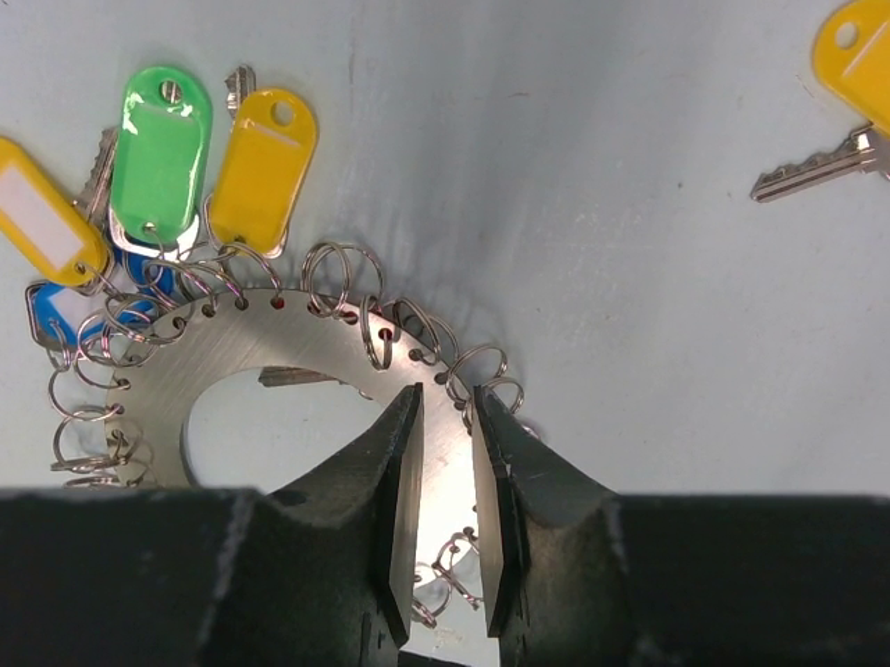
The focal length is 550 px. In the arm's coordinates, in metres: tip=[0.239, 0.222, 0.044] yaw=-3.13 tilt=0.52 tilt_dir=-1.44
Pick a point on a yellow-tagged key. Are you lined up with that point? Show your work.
Yellow-tagged key: pixel (851, 71)
Where the gripper would land: (453, 356)
Error right in the image ≈ 0.104 m
Error up in the image ≈ 0.083 m
Image right, in the arm's axes = (cos(yaw), sin(yaw)) = (cos(-3.13), sin(-3.13)) = (-1.000, -0.012)
Image up, in the arm's axes = (-sin(yaw), cos(yaw)) = (0.012, -1.000)
Move = error right × image right + error up × image up = 0.104 × (-1.000, -0.012) + 0.083 × (0.012, -1.000) = (-0.103, -0.084) m
Goal = tip + move = (0.239, 0.222) + (-0.103, -0.084) = (0.136, 0.138) m
Length of the move = √((-0.103)² + (-0.084)²) = 0.133 m
Lined up (within 0.02 m)? 0.133 ≥ 0.02, so no
